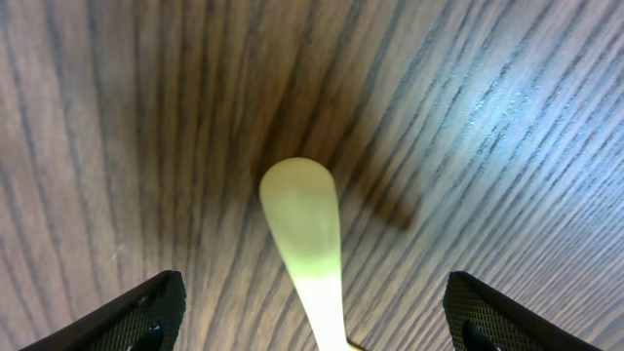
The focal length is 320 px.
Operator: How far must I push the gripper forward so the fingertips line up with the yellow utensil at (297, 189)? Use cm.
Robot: 1 centimetre
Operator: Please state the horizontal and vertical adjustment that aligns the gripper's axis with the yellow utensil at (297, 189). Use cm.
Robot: left: 0 centimetres, up: 3 centimetres
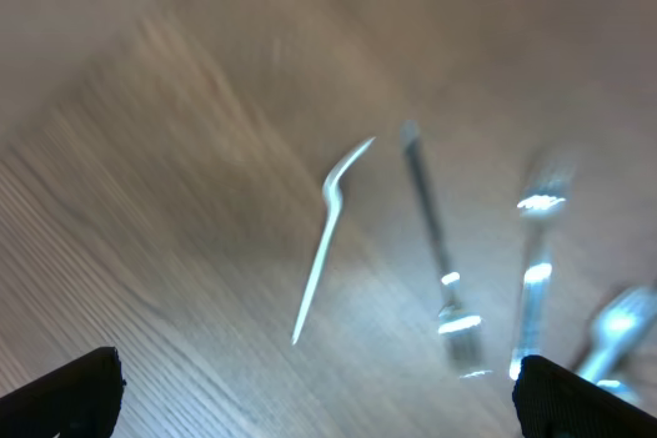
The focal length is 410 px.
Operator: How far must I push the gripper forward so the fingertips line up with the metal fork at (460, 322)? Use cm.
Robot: 18 centimetres
